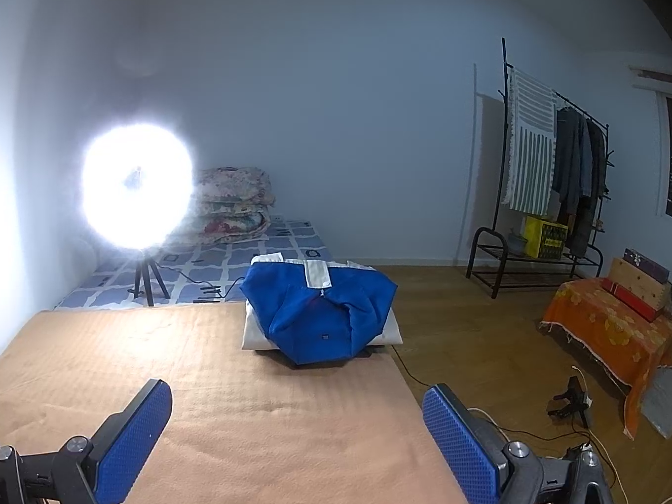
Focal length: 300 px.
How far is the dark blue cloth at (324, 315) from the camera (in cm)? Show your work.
Physical size ≈ 23.9 cm
Edge pixels: (254, 310), (385, 320)
Apparent size = √((385 - 254)² + (320 - 310)²) = 131 px
Depth = focal length · physical size / apparent size = 300 · 23.9 / 131 = 54.7 cm
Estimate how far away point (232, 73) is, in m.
1.340
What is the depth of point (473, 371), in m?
0.965
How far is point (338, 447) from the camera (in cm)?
37.2
